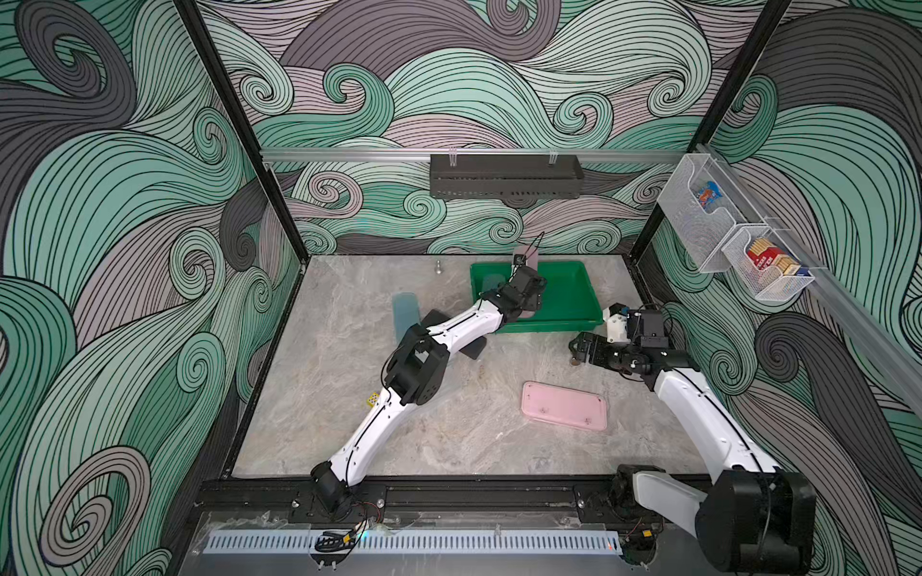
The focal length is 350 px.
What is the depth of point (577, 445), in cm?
83.0
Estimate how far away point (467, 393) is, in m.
0.92
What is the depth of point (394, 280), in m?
1.17
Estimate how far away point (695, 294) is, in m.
0.98
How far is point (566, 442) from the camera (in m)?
0.83
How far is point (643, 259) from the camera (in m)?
1.25
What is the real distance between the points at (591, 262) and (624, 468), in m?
0.71
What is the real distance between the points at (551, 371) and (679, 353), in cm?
39.6
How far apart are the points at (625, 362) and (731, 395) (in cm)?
39.6
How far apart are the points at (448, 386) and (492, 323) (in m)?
0.27
